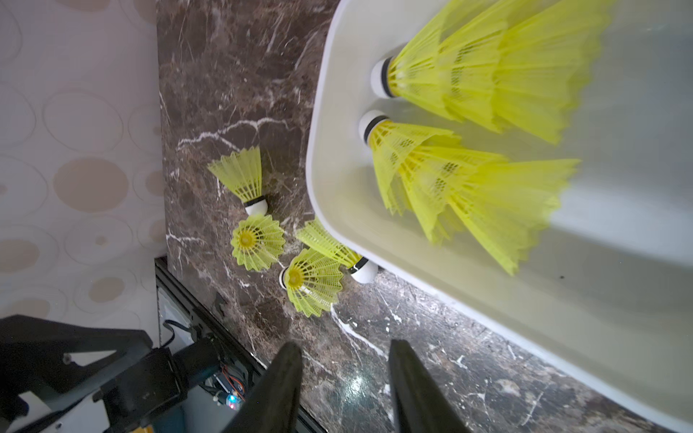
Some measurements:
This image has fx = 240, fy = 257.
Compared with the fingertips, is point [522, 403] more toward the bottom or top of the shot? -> Bottom
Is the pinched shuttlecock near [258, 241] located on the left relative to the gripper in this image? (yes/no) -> Yes
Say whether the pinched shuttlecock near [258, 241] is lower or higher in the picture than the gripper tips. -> Higher
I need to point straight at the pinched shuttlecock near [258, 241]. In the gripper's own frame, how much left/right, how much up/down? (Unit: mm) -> 110 left / 73 down
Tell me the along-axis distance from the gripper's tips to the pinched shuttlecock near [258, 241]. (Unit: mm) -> 192
